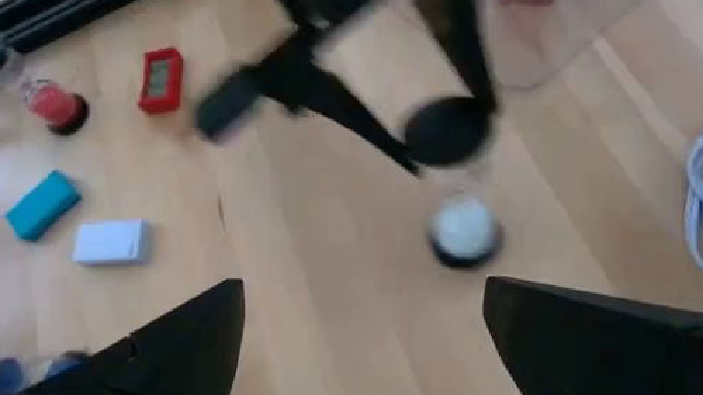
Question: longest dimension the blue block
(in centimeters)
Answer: 6.4 centimeters.

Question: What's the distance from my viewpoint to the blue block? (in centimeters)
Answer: 40.9 centimeters.

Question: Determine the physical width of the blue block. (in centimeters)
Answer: 3.6 centimeters.

